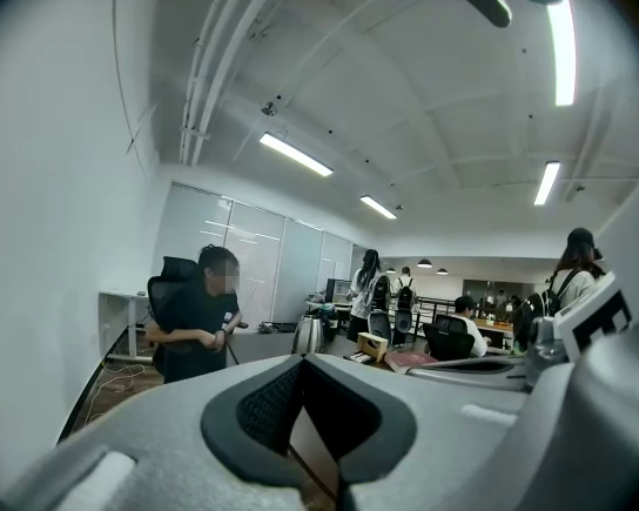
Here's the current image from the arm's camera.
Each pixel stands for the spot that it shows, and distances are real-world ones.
Between the point at (375, 193) and the point at (405, 358), what's the distance? Answer in a sentence.
My estimate is 4.36m.
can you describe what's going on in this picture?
it's a wide, fisheye-style view of an office with white walls, glass panels and long ceiling lights. a person in a dark t-shirt is on the left, and several other people are further back around desks and chairs. part of a grey and black gripper fills the bottom of the view.
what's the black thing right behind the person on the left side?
it's a black office chair.
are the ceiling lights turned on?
yes, the long ceiling lights are glowing.
